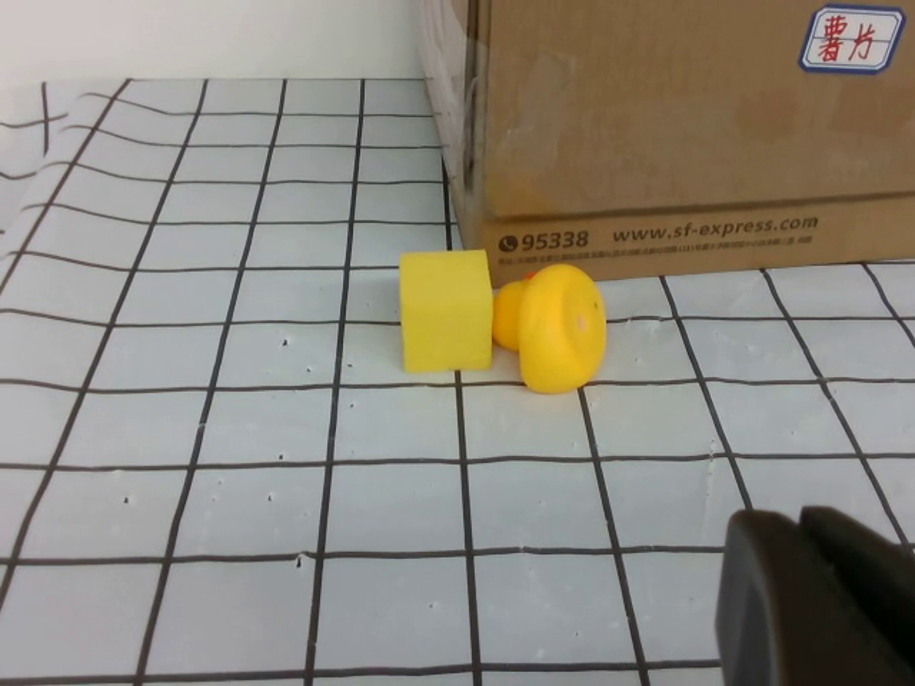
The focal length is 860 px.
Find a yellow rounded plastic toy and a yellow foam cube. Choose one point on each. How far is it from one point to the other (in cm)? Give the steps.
Yellow rounded plastic toy: at (559, 327), depth ≈ 31.9 cm
Yellow foam cube: at (445, 310), depth ≈ 32.8 cm
Difference in the image plane ≈ 4.3 cm
Depth difference = 32.8 − 31.9 = 0.9 cm
Straight-line distance = √(difference in the image plane² + depth difference²) = √(4.3² + 0.9²) = 4.4 cm
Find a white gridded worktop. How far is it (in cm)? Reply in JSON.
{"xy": [286, 428], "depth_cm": 32.2}
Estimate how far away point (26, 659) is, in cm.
25.1
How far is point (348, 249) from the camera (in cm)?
41.3
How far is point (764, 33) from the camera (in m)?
0.318
